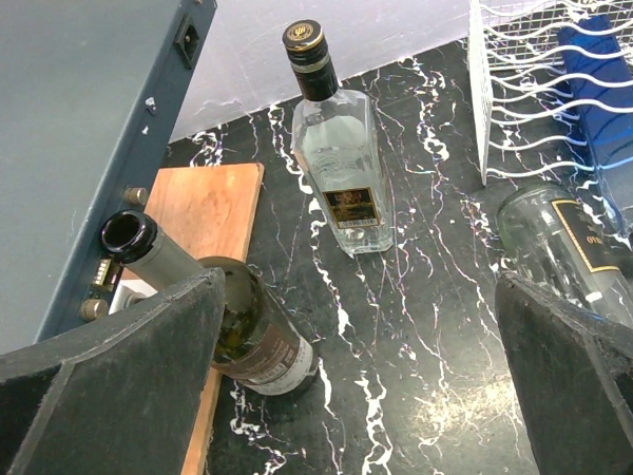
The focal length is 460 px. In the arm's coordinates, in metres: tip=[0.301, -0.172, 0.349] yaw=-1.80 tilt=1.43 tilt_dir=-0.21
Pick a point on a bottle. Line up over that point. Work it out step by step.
Bottle: at (334, 130)
Where the gripper would land: (414, 429)
Gap right in the picture ~ -0.041 m
Gap up in the picture ~ 0.192 m
Picture right, in the arm's axes = (cos(yaw), sin(yaw)) = (cos(-1.80), sin(-1.80)) = (-0.227, -0.974)
Picture up, in the arm's axes = (-sin(yaw), cos(yaw)) = (0.974, -0.227)
Move = gap right * picture right + gap up * picture up = -0.041 * (-0.227, -0.974) + 0.192 * (0.974, -0.227) = (0.196, -0.004) m
Target = tip + move = (0.301, -0.172) + (0.196, -0.004) = (0.497, -0.176) m
Length of the move = sqrt(0.196**2 + (-0.004)**2) = 0.196 m
Lined up to begin with (within 0.02 m)? 0.196 >= 0.02, so no
